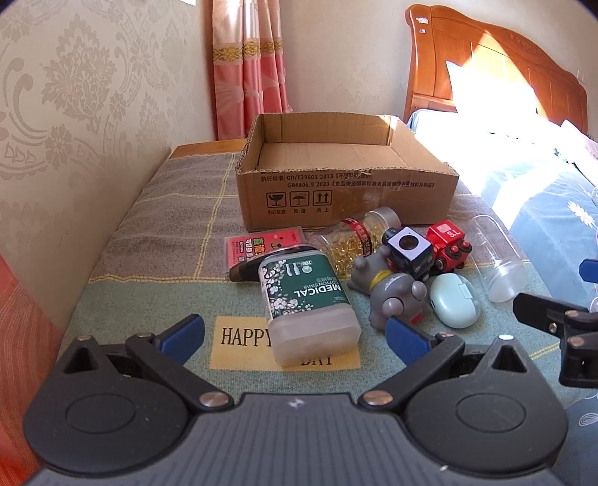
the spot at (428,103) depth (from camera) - 116.9 cm
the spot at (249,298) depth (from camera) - 25.3 cm
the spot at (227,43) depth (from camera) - 67.9 cm
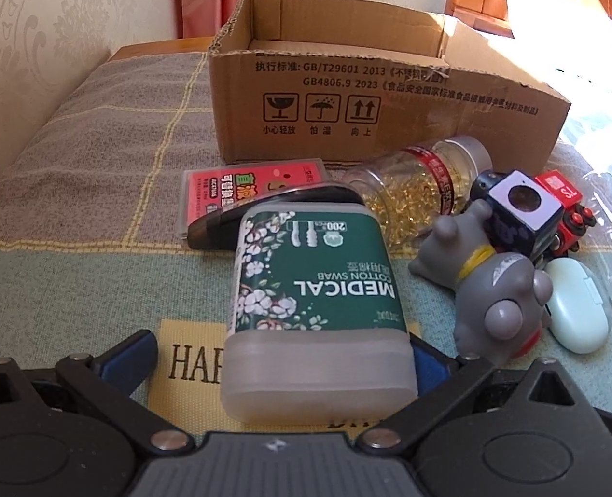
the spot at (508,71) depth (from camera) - 26.3 cm
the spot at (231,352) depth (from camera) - 10.9 cm
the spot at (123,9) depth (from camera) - 41.5 cm
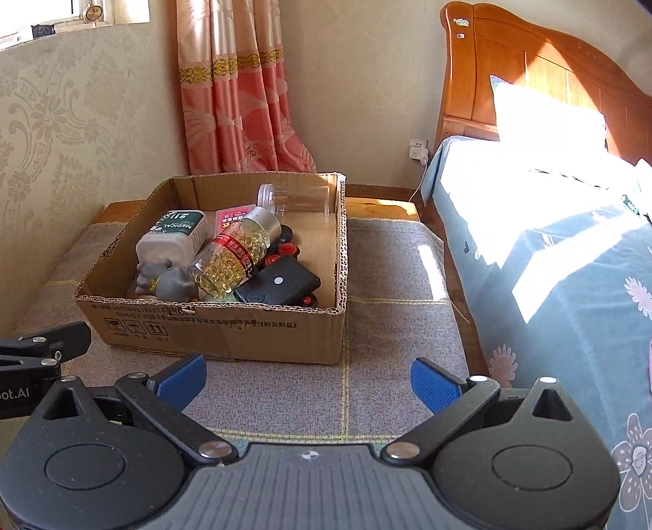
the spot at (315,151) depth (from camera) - 143.1 cm
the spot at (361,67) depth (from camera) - 117.9 cm
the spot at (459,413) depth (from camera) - 6.8 cm
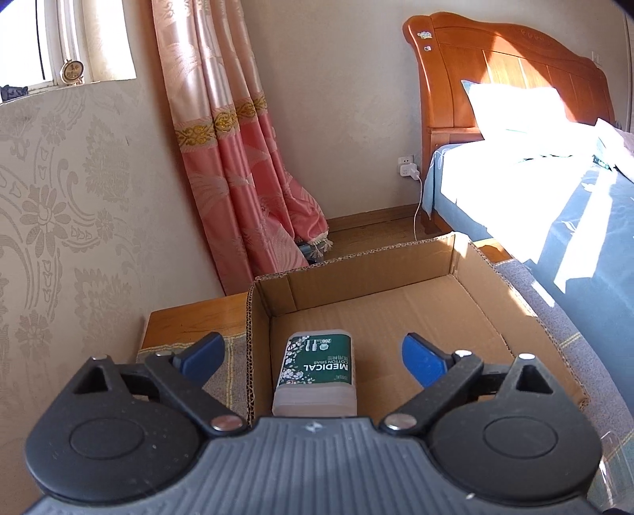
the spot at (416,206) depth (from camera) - 148.3 cm
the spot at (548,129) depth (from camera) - 96.5 cm
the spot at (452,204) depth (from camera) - 107.6 cm
